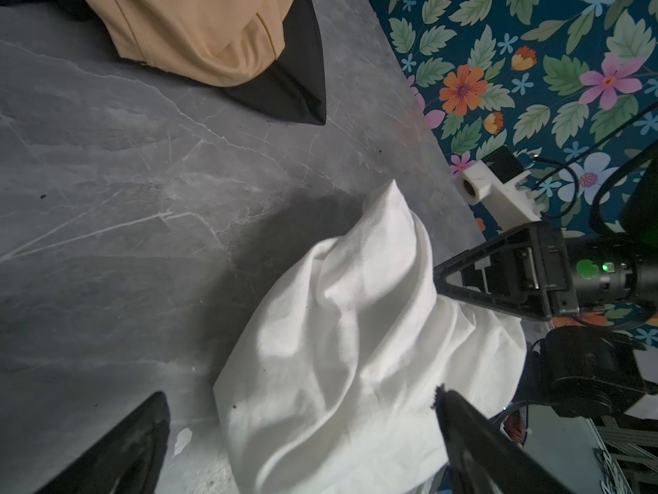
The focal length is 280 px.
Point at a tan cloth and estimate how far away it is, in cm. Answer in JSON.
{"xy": [215, 42], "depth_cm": 19.0}
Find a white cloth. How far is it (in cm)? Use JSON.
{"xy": [352, 342], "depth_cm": 16.0}
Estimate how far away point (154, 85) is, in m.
0.226
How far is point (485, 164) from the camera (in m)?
0.211
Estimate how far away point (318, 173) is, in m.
0.316
